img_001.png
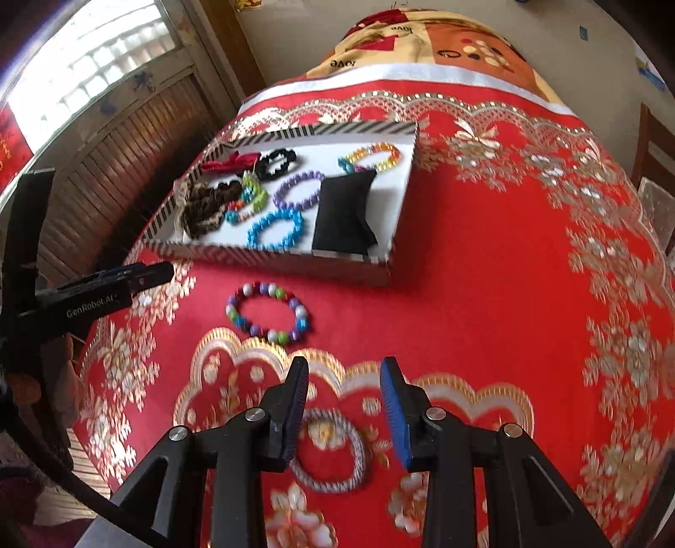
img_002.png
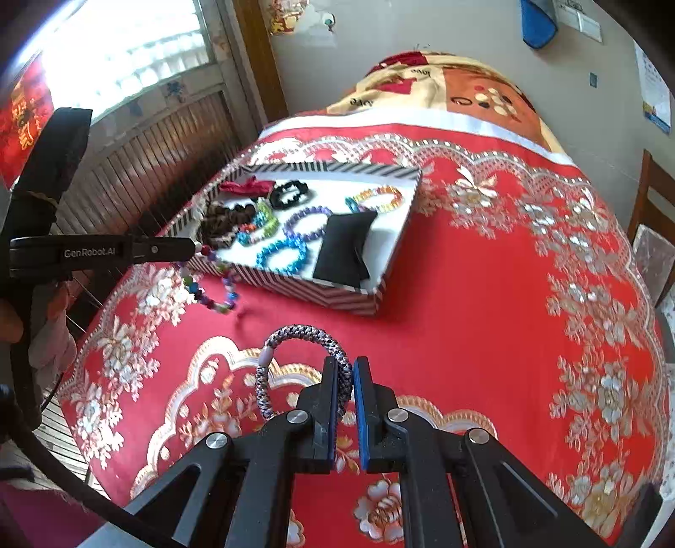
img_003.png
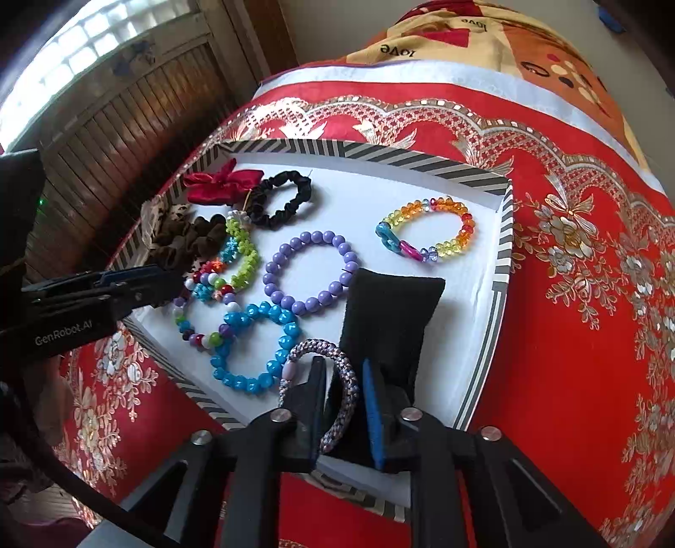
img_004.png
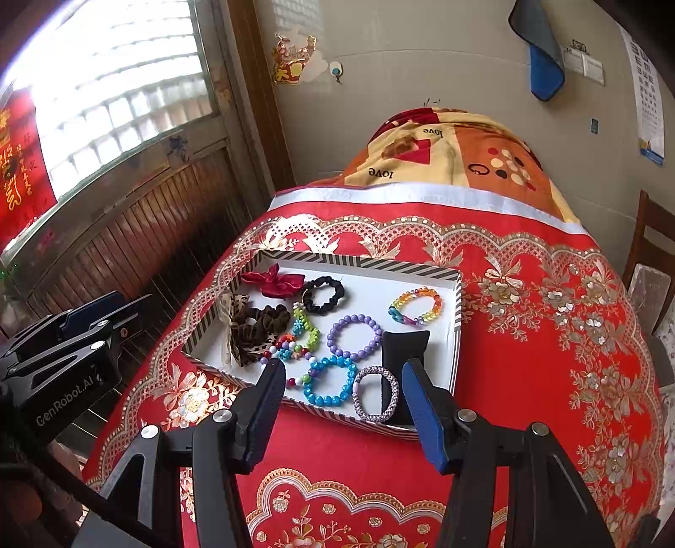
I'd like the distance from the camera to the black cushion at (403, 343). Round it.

11 inches.

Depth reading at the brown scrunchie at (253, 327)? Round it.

13 inches.

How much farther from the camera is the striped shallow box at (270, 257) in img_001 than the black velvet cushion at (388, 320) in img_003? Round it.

3 inches.

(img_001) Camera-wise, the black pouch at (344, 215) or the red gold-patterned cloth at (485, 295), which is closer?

The red gold-patterned cloth.

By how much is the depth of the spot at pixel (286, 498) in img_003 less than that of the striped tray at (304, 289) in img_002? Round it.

4 inches.

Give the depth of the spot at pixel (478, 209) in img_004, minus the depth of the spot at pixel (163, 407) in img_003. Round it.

10 inches.

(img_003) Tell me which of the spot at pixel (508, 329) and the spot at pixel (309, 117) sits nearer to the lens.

The spot at pixel (508, 329).

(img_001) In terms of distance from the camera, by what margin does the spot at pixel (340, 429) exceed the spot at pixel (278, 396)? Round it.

3 inches.

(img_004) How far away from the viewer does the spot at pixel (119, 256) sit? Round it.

15 inches.

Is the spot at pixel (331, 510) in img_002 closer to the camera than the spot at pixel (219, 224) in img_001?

Yes.

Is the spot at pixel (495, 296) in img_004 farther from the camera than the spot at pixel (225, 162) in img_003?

Yes.

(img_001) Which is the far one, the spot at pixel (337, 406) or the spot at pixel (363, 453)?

The spot at pixel (337, 406).

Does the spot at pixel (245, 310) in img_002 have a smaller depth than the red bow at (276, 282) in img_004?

Yes.

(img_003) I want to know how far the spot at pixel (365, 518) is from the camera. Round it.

4 inches.

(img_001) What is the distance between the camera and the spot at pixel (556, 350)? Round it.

6 inches.

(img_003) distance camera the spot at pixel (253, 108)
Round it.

12 inches.

